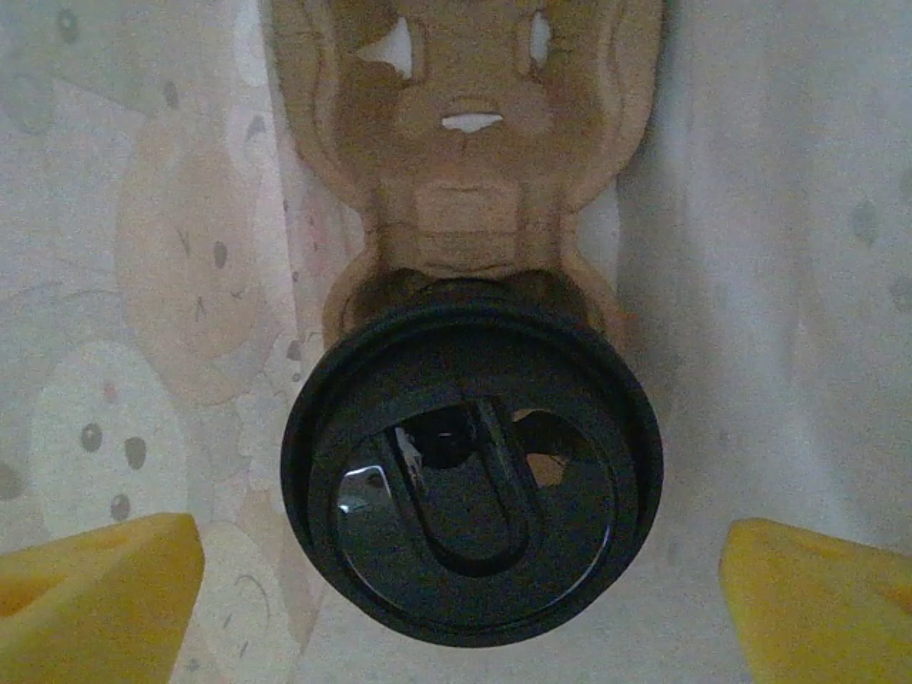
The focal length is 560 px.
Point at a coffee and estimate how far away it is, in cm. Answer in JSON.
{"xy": [469, 478], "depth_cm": 11.8}
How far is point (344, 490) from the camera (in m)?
0.12
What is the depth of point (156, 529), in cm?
8.3
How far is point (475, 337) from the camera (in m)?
0.12
